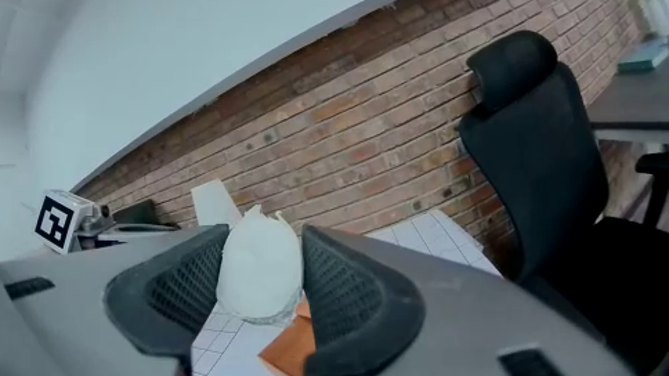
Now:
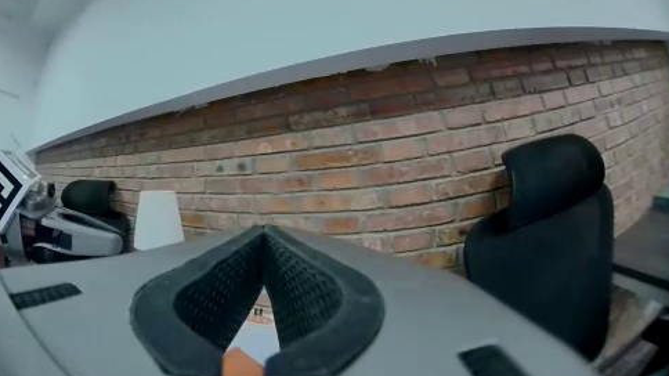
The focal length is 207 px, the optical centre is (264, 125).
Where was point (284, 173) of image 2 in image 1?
[304, 130]
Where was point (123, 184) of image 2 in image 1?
[162, 197]
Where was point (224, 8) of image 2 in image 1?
[206, 11]
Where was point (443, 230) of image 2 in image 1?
[440, 131]
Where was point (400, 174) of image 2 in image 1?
[394, 100]
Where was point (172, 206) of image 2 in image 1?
[222, 192]
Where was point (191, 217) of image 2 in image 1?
[238, 196]
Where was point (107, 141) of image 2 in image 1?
[128, 167]
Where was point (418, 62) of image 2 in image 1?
[381, 10]
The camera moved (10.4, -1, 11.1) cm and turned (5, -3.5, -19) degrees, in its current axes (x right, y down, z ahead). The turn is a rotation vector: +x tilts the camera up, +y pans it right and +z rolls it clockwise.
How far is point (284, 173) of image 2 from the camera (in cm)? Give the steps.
In image 1: (304, 130)
Lens distortion: small
Without the rotation = (304, 130) rotated by (-5, 3.5, 19) degrees = (311, 163)
Shift in x = 311 − 284 = 27 px
Pixels from centre = 311 − 264 = 47 px
Depth = (focal length × move right − pixels from centre × move ahead) / shift = (207 × 10.4 − 47 × 11.1) / 27 = (2152.8 − 521.7) / 27 = 1631.1 / 27 = 60.4 cm
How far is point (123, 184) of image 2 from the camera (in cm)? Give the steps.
In image 1: (162, 197)
Lens distortion: too large to triangulate
Depth by eye ≈ 89.1 cm
